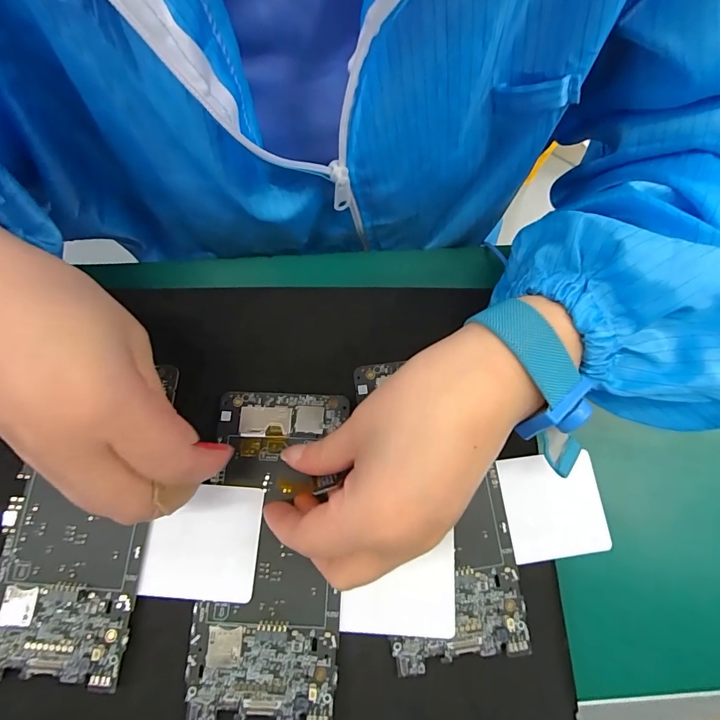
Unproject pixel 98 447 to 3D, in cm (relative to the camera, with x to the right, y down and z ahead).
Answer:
(-9.5, 3.2, 15.0)

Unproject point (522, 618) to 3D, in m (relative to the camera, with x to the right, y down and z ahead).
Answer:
(0.083, 0.132, 0.211)

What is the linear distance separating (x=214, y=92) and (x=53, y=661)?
0.877 feet

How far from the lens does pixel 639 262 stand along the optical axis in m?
0.158

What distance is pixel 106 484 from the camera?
0.516 feet

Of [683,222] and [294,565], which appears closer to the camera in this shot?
[683,222]

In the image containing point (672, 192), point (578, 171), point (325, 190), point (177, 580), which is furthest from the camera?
point (578, 171)

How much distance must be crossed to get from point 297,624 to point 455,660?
0.081 m

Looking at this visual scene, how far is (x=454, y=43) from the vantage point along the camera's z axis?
179 mm

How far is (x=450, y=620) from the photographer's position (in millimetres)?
205

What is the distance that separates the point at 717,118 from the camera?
0.187m

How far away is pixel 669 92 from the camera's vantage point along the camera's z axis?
0.187 meters

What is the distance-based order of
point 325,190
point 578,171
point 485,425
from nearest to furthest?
point 485,425, point 325,190, point 578,171

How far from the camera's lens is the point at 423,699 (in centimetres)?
19.9

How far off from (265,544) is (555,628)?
0.160 metres

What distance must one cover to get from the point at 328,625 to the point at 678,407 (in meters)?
0.197

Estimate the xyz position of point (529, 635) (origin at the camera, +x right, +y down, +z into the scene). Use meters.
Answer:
(0.086, 0.140, 0.209)

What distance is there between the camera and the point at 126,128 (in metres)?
0.213

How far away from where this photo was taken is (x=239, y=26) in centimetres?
17.2

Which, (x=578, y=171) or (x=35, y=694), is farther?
(x=578, y=171)

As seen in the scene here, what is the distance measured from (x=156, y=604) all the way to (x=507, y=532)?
7.26 inches

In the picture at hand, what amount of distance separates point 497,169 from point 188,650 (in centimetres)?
30.7

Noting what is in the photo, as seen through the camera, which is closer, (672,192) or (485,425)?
(485,425)
